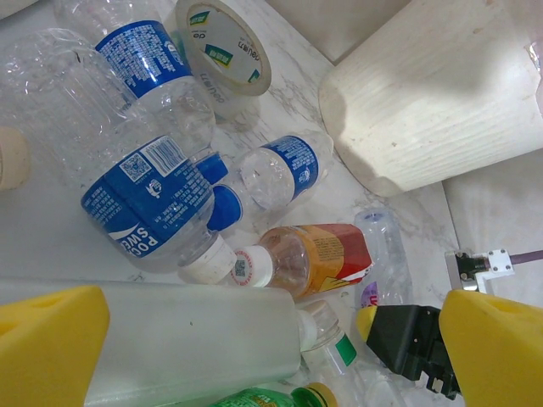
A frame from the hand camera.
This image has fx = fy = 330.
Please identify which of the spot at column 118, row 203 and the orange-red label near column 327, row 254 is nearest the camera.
spot at column 118, row 203
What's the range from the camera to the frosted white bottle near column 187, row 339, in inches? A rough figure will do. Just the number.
6
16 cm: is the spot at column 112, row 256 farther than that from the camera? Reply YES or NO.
YES
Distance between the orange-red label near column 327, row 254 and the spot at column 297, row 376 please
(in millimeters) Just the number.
104
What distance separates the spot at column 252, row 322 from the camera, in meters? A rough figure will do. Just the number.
0.19
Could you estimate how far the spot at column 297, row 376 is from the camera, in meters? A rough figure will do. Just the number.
0.27
